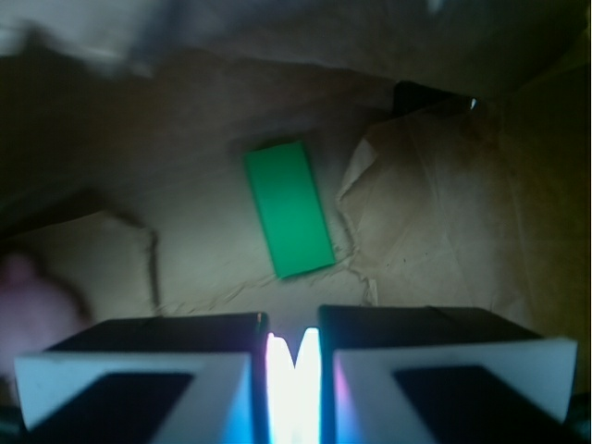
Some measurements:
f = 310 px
Along the viewing direction, how far away is the green block seen at (x=288, y=207)? Use m. Leave out the unit. 0.155
In the actual world, the green block seen at (x=288, y=207) is how far from the point at (x=393, y=165)? Use m. Leave out the unit. 0.062
What is the direct line distance between the point at (x=140, y=294) and the point at (x=511, y=196)? Use m. Leave out the unit. 0.181
How far is the point at (x=288, y=184) located from the point at (x=30, y=248)? Use m. Leave out the unit. 0.129
Please identify which of the point at (x=393, y=165) and the point at (x=511, y=196) is nearest the camera. point at (x=511, y=196)
